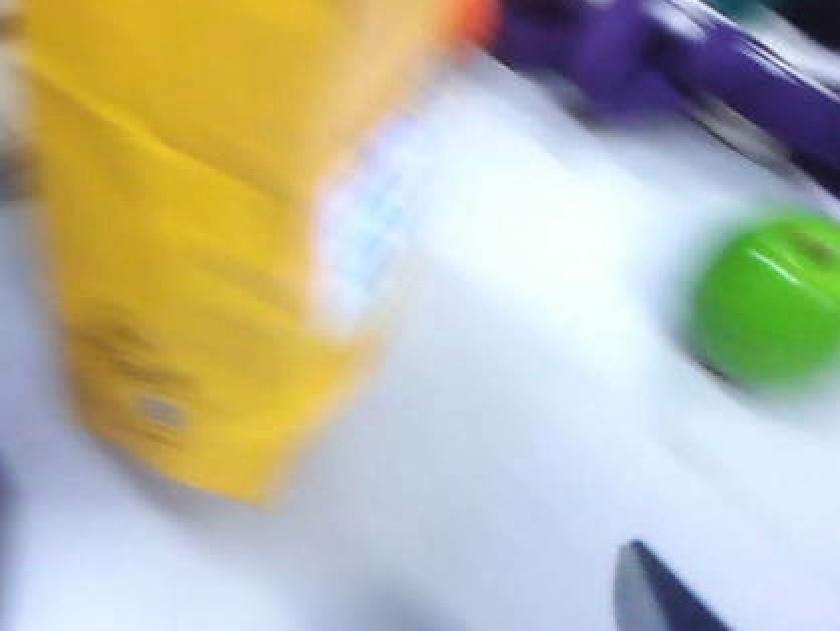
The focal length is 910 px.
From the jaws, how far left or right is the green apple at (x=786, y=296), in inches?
Right 7.2 in

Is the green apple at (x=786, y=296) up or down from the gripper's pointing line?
Down

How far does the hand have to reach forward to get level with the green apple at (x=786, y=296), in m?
0.241 m

